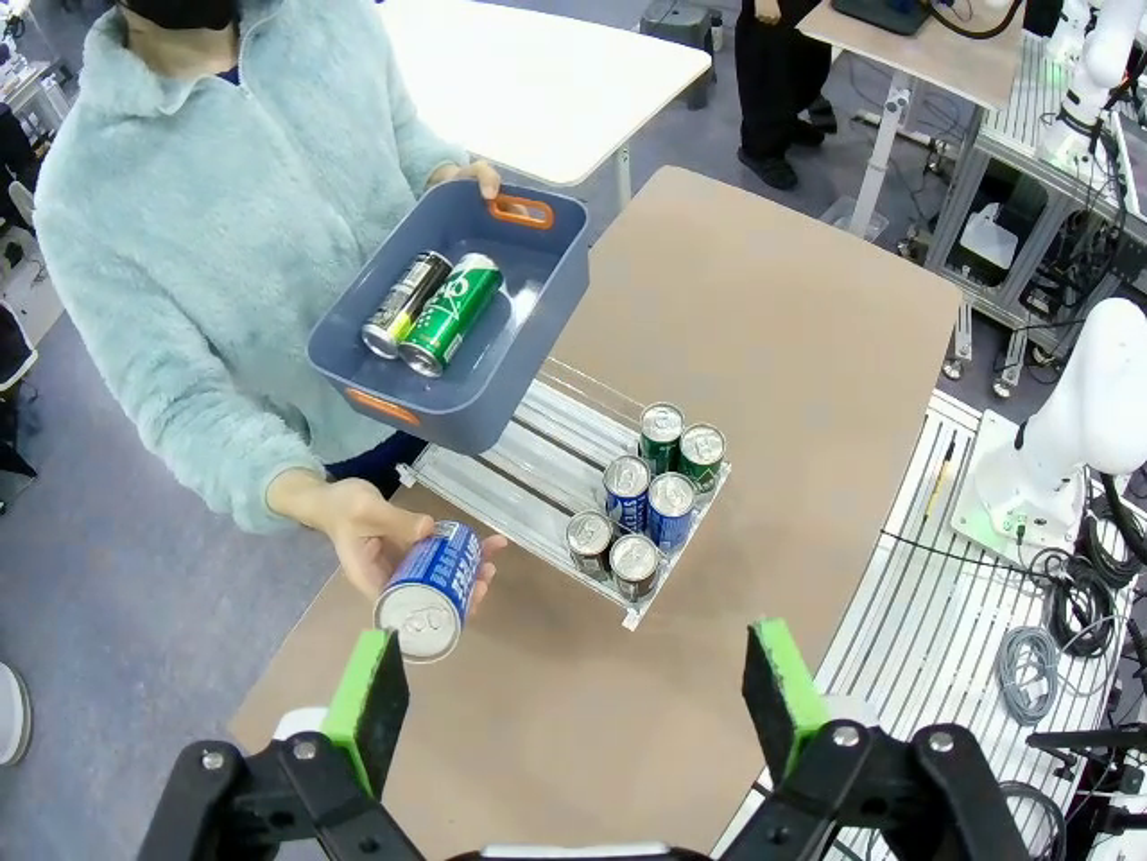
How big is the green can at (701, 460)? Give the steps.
Actual span: about 7.9 cm
Endpoints: (698, 490), (705, 424)
Span in the image = sqrt((705 - 698)^2 + (490 - 424)^2) = 66 px
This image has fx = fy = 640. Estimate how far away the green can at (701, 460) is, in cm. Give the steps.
Distance = focal length * actual span / span in the image = 640 * 7.9 / 66 = 76.6 cm
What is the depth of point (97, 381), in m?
2.208
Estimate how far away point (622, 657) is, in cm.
74.7
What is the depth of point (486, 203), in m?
0.692
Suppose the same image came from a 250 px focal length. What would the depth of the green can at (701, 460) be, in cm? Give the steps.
Distance = focal length * actual span / span in the image = 250 * 7.9 / 66 = 29.9 cm
